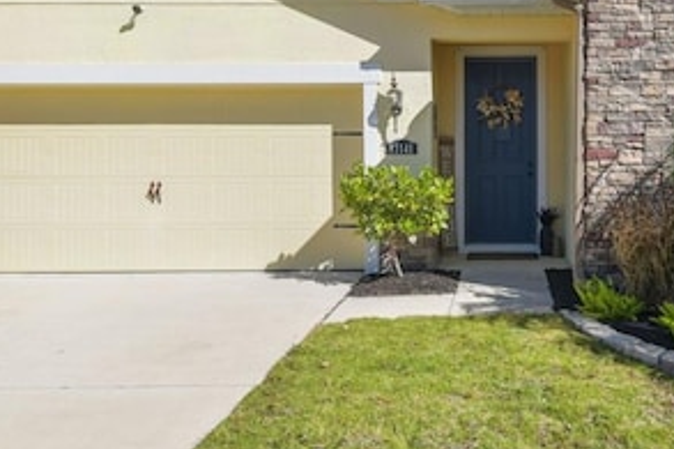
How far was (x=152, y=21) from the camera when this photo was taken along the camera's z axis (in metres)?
9.56

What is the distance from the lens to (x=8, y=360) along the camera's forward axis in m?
6.49

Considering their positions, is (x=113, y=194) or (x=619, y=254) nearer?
(x=619, y=254)

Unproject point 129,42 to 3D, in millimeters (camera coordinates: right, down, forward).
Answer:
(-2496, -2292, 9632)

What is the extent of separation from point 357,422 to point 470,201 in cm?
606

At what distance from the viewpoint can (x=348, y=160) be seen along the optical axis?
9.50m

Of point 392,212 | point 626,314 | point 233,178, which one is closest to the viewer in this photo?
point 626,314

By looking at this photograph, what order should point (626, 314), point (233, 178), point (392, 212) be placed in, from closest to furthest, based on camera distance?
point (626, 314), point (392, 212), point (233, 178)

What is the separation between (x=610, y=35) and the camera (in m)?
7.06

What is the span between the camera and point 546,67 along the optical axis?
31.2 ft

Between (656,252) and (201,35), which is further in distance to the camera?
(201,35)

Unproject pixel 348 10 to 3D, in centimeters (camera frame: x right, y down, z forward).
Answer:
(16, -269, 909)

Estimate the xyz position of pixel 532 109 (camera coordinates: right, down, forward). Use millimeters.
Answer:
(2689, -1585, 9645)

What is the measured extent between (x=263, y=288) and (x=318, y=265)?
116 centimetres

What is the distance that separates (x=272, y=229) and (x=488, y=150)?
307 cm

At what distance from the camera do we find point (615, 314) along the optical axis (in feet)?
20.2

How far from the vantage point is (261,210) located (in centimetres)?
973

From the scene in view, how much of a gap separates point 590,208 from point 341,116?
3608 mm

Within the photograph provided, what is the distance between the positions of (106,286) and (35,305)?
3.00 ft

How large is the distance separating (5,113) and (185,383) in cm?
620

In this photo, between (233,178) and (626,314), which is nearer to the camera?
(626,314)

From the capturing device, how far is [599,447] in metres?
3.83

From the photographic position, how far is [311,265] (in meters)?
9.69
